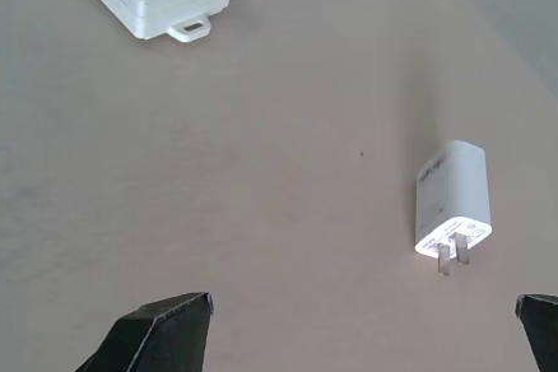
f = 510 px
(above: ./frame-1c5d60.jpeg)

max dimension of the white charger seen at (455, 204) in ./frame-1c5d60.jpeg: 6 cm.
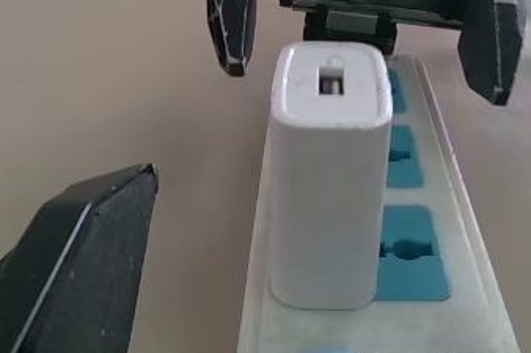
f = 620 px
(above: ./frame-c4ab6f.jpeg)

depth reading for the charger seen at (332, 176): 12 cm.
